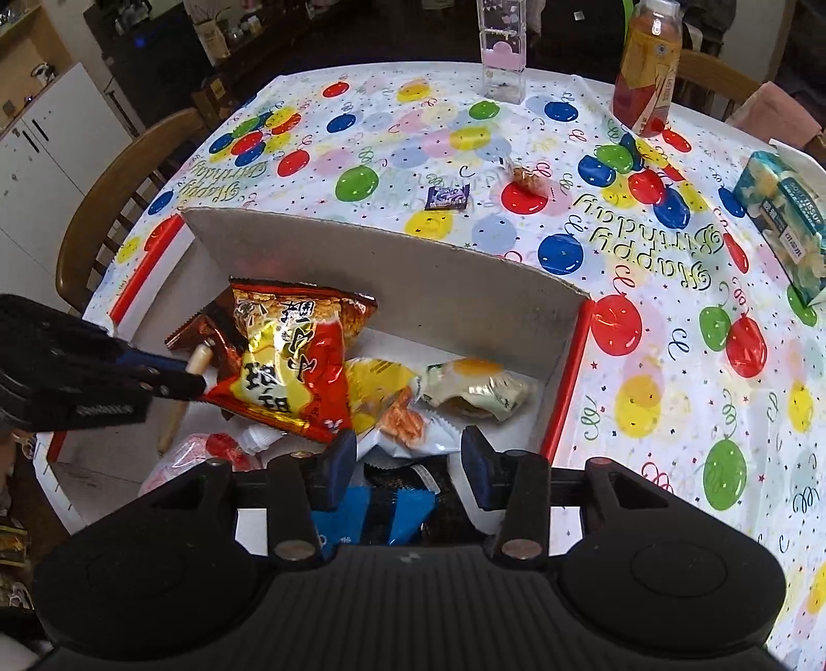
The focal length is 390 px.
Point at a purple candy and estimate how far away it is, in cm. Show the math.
Position in the image: (447, 196)
Endpoints: (427, 197), (469, 197)
Size in pixels = 469 - 427 = 42 px
Actual size ≈ 3.9 cm
Depth = focal length * actual size / size in pixels = 390 * 3.9 / 42 = 36.2 cm
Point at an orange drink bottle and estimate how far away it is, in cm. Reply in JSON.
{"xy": [648, 73], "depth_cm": 27.8}
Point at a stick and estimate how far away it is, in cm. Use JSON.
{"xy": [199, 359], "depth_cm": 23.8}
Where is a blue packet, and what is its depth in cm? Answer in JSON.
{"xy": [372, 516], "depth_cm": 18.0}
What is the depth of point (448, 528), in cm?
18.9
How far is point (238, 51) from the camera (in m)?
1.869
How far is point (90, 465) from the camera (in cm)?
20.1
